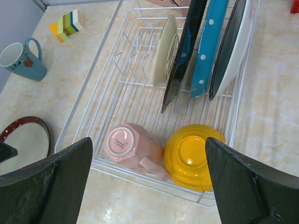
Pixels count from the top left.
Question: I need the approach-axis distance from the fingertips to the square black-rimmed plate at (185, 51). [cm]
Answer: 13.5 cm

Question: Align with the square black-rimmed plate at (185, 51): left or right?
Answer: Right

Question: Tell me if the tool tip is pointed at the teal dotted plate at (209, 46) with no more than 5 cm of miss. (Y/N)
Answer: N

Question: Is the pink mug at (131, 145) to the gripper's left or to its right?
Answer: Left

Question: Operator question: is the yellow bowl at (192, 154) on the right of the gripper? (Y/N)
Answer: Y

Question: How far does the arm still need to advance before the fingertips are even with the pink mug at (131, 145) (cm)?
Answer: 8.2 cm

